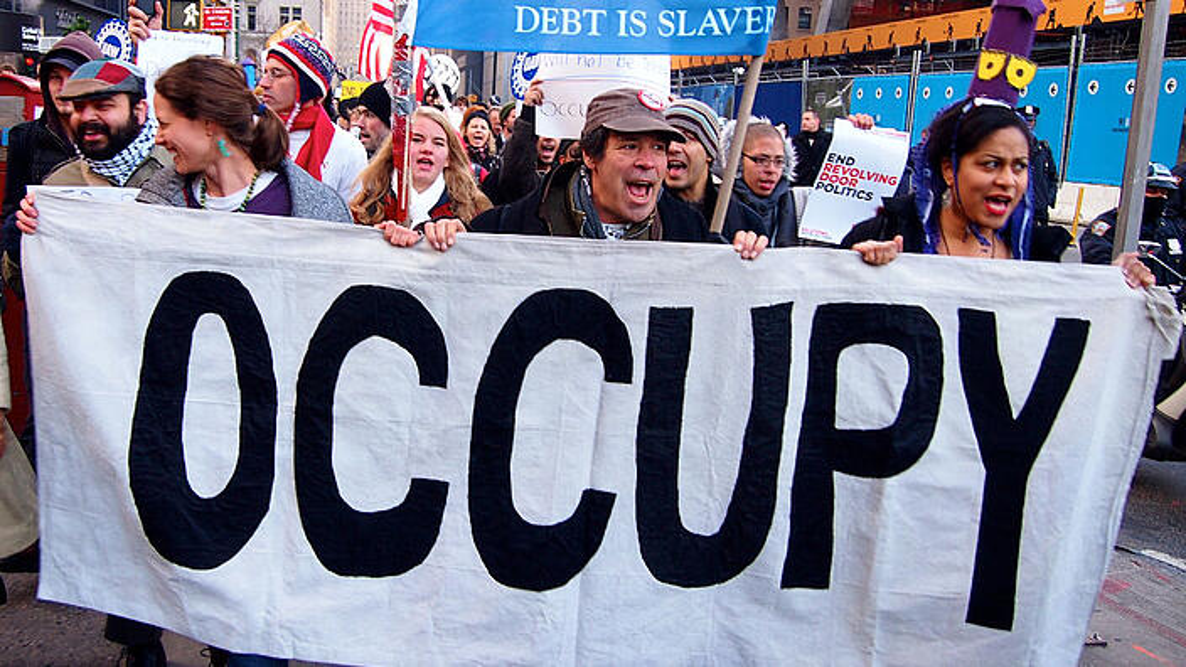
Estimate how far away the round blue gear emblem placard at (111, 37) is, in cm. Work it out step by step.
Opposite edges: (113, 18), (113, 58)
True size: about 32.1 cm
Size in pixels = 58 - 18 = 40 px
Focal length: about 1140 px
Distance = focal length * true size / size in pixels = 1140 * 32.1 / 40 = 914.9 cm
